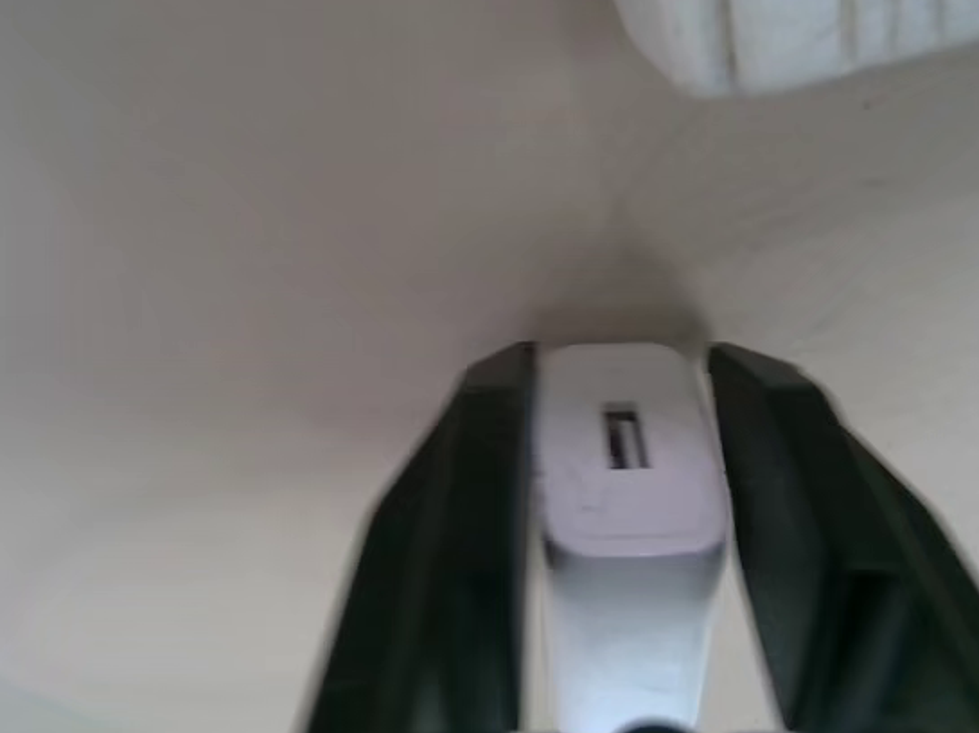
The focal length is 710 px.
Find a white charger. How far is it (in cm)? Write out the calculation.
Location: (631, 480)
Endpoints: (547, 546), (726, 533)
Span in pixels = √((726 - 547)² + (546 - 533)²) = 179 px
Real span ≈ 2.1 cm
Depth = focal length · real span / span in pixels = 710 · 2.1 / 179 = 8.3 cm
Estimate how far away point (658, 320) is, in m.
0.109
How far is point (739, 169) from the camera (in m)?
0.096
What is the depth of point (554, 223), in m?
0.099
